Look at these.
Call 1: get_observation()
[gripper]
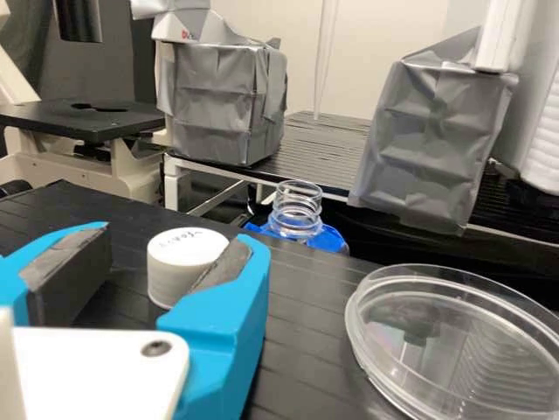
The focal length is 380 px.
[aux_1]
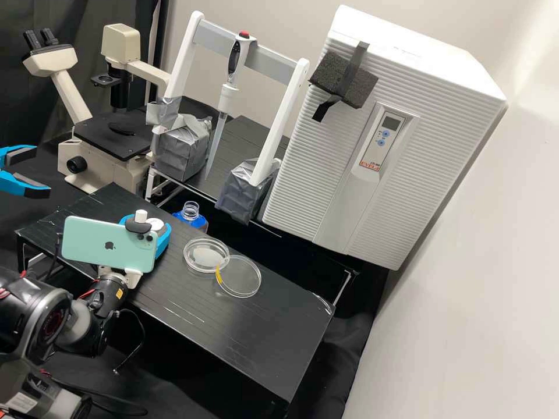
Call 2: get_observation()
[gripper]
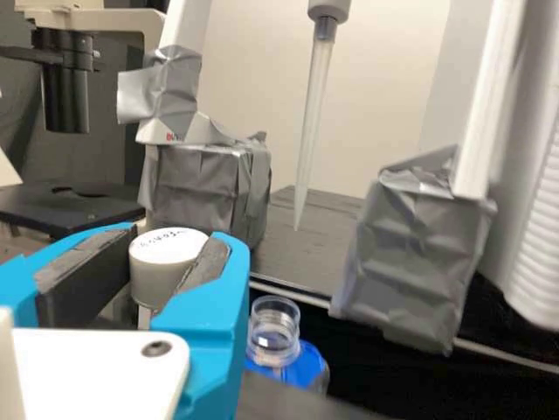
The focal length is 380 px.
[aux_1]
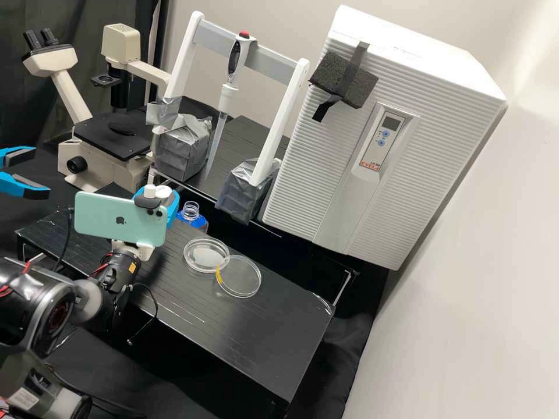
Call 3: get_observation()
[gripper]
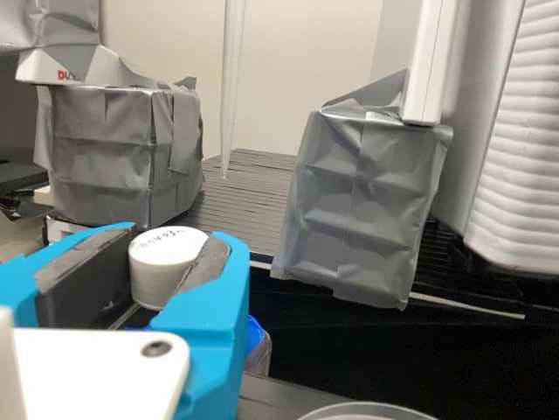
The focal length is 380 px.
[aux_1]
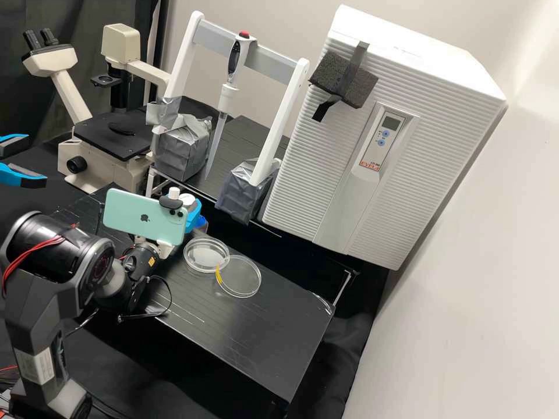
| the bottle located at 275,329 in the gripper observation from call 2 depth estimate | 26 centimeters. |
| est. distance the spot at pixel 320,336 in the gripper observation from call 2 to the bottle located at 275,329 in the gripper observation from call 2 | 13 centimeters. |
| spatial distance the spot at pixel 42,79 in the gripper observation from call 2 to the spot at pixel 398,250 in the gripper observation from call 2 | 42 centimeters. |
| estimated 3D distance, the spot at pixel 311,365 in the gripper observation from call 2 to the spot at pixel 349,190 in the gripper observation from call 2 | 62 centimeters. |
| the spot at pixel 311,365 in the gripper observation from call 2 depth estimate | 27 centimeters. |
